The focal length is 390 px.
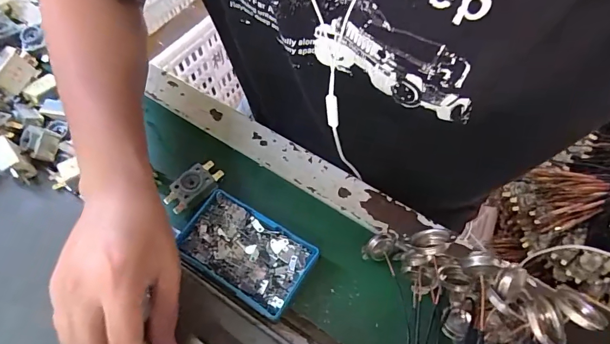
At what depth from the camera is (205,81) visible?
0.778 meters

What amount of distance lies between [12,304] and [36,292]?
0.018 metres

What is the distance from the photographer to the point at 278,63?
1.126 ft

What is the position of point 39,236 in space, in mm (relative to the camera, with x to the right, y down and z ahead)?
(-238, 58, 350)

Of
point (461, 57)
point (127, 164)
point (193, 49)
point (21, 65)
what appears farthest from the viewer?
point (193, 49)

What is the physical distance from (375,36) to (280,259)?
204 mm

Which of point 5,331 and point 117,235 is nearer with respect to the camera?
point 117,235

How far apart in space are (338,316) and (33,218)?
28.8 centimetres

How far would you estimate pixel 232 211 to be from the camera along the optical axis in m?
0.368

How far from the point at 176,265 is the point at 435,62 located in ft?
0.738

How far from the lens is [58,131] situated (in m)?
0.406

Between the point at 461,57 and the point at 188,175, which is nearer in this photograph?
the point at 461,57

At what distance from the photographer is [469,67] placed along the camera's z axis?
0.248 meters

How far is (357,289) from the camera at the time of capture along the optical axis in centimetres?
35.5

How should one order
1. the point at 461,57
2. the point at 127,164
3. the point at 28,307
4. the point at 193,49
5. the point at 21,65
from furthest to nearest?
the point at 193,49
the point at 21,65
the point at 28,307
the point at 127,164
the point at 461,57

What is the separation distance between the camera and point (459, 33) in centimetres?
23.3

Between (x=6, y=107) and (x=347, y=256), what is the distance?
1.248ft

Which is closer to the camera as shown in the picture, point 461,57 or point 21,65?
point 461,57

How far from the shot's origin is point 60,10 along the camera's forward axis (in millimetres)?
328

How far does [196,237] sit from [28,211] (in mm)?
155

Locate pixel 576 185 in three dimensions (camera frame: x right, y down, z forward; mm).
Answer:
(411, 20, 593)

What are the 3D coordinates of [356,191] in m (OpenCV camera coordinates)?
(0.051, 0.020, 0.389)

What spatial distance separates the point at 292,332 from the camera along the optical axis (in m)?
0.335
